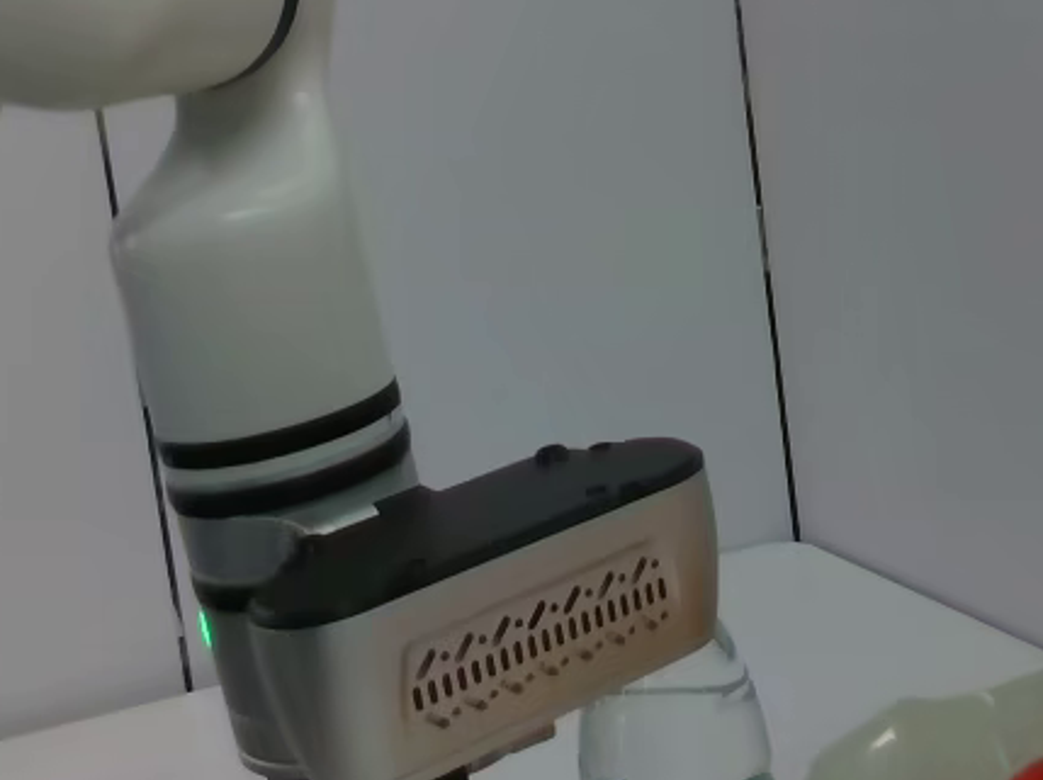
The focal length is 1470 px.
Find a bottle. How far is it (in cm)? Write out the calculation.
Pixel: (677, 771)
Opposite edges: (579, 727), (764, 727)
Size in the image = 764 - 579 = 185 px
True size ≈ 5.7 cm
Depth = focal length · true size / size in the image = 1470 · 5.7 / 185 = 45.3 cm
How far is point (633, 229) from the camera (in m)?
0.956
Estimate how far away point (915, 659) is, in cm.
77.5
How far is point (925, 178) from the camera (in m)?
0.807
